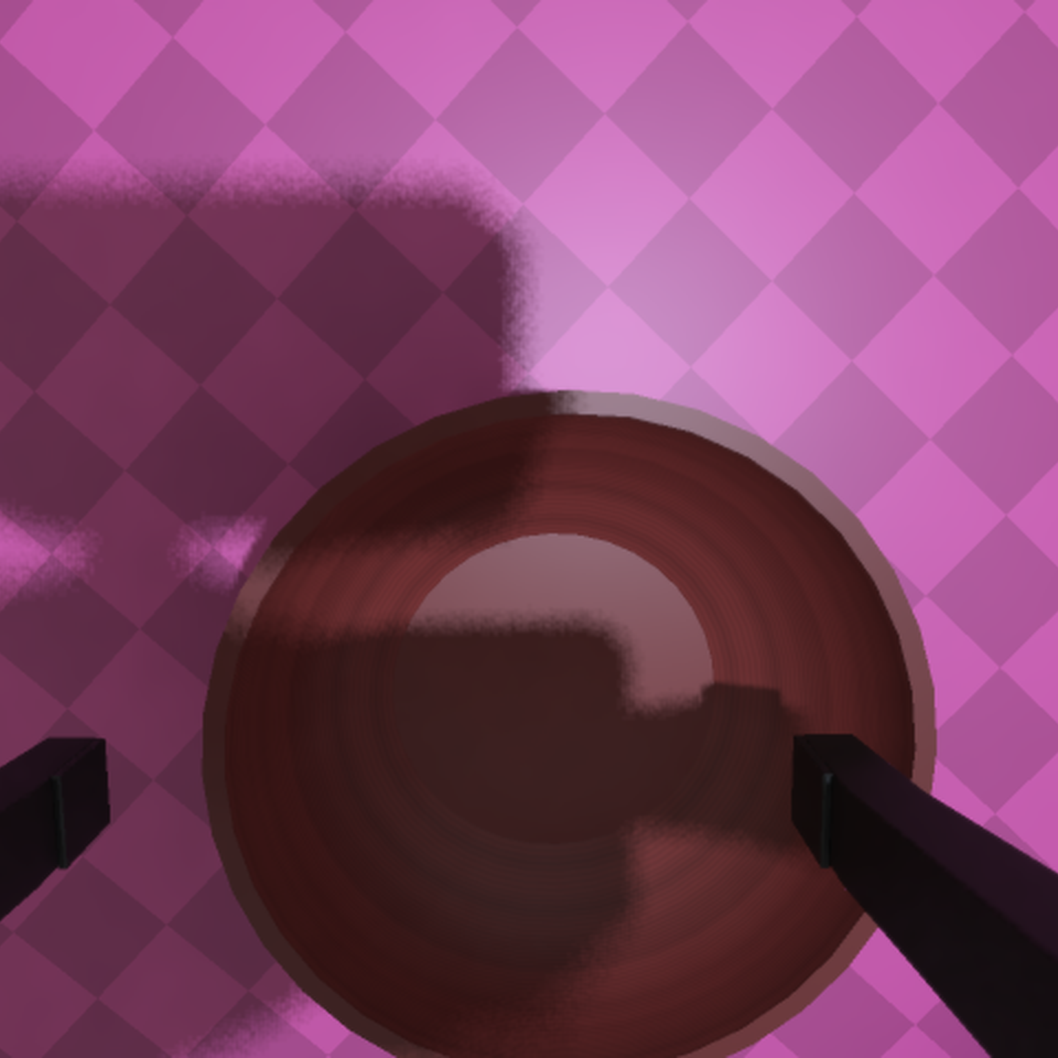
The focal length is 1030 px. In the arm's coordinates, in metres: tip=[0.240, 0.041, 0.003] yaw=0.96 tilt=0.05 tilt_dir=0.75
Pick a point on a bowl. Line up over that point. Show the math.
Bowl: at (556, 732)
Going straight down, the gripper lands at: (451, 708)
Error right in the image ≈ 0.018 m
Error up in the image ≈ -0.005 m
Image right, in the arm's axes = (cos(yaw), sin(yaw)) = (cos(0.96), sin(0.96)) = (0.574, 0.819)
Image up, in the arm's axes = (-sin(yaw), cos(yaw)) = (-0.819, 0.574)
Move = error right × image right + error up × image up = 0.018 × (0.574, 0.819) + (-0.005) × (-0.819, 0.574) = (0.014, 0.012) m
Goal = tip + move = (0.240, 0.041) + (0.014, 0.012) = (0.254, 0.053) m
Distance to move = √(0.014² + 0.012²) = 0.018 m
Already lined up (within 0.02 m)? 0.018 < 0.02, so yes
